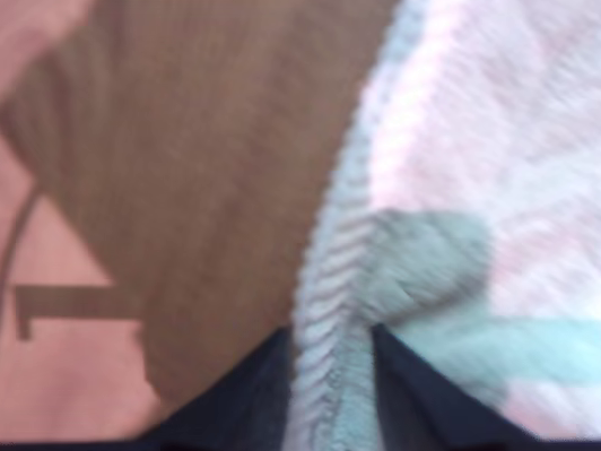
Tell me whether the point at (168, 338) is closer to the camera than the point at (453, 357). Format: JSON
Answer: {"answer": false}
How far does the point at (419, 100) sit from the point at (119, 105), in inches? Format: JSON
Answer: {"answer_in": 3.6}
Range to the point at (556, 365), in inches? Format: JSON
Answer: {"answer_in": 5.3}
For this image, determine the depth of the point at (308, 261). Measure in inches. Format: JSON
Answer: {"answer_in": 6.0}
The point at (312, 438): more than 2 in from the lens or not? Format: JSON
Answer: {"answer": true}
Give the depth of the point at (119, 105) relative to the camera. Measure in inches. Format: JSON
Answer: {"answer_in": 6.3}
